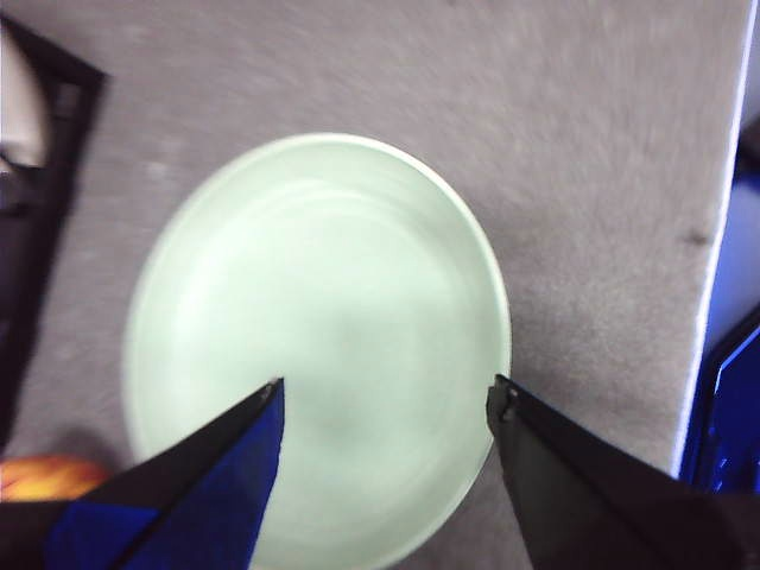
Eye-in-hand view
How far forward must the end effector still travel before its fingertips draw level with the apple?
4.0 inches
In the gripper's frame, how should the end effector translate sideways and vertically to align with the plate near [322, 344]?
Left: 1.3 inches; down: 1.8 inches
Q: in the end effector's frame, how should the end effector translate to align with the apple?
Left: 6.6 inches; down: 4.3 inches
